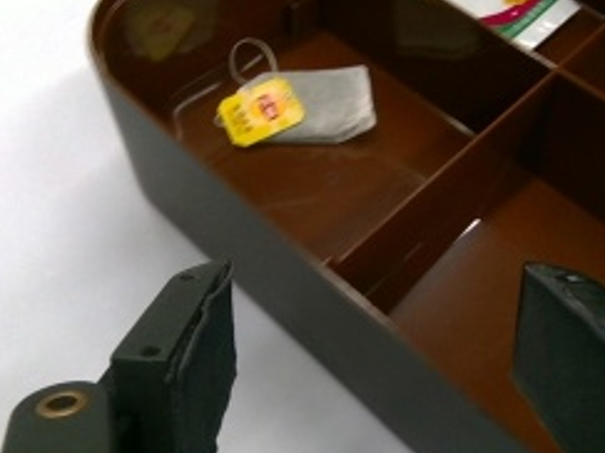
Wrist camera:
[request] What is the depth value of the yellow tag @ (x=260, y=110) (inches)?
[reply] Estimated at 9.0in.
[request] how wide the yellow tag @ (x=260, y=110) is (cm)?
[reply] Around 3.2cm, I'd say.
